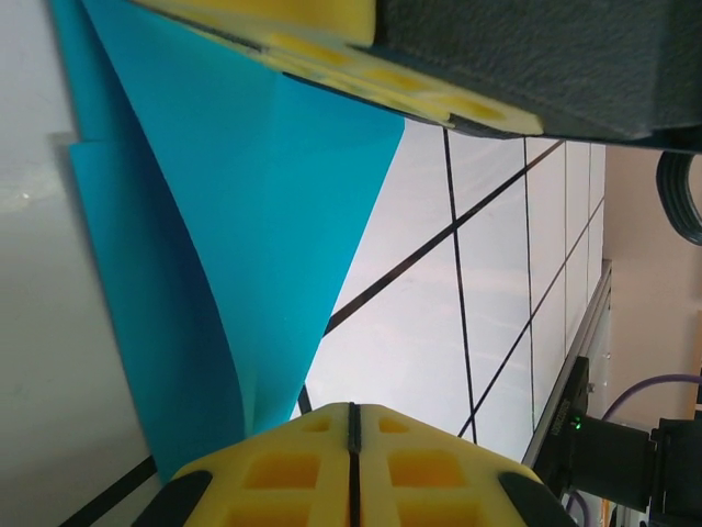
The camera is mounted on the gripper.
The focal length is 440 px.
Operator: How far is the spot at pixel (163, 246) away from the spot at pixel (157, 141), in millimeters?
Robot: About 19 mm
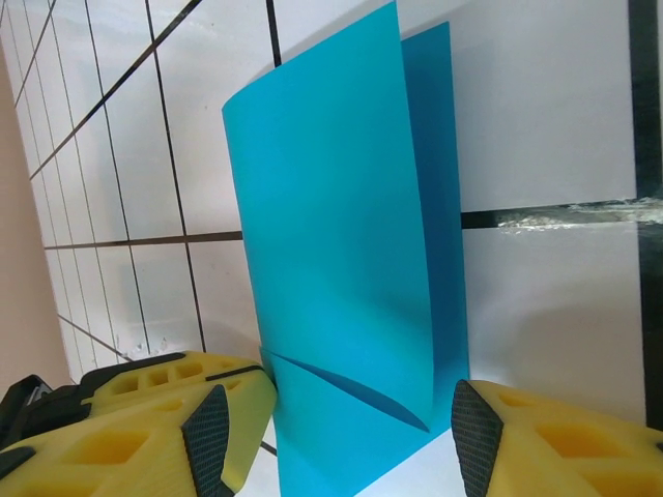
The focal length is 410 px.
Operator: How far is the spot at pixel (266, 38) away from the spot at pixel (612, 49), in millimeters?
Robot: About 107 mm
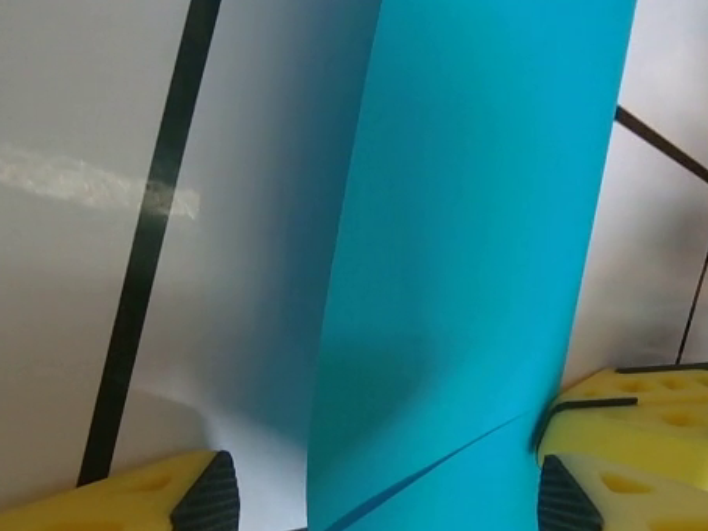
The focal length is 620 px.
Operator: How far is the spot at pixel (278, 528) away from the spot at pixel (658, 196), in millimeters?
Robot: About 140 mm
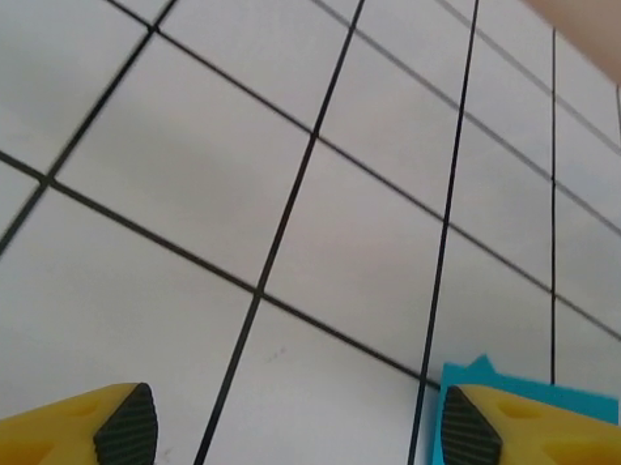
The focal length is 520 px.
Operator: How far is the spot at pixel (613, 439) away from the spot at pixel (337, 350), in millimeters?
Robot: About 177 mm
